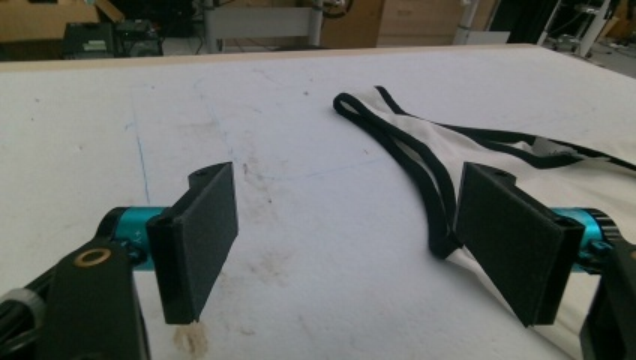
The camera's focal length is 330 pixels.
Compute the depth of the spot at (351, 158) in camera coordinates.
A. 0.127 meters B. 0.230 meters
B
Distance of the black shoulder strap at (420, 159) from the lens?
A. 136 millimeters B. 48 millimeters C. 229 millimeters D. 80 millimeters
C
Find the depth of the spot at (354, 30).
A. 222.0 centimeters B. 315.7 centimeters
A
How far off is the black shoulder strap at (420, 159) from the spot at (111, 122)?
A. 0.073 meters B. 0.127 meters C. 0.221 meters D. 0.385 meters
C
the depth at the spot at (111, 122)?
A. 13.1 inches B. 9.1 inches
B
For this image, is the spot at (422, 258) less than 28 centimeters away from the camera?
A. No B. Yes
B
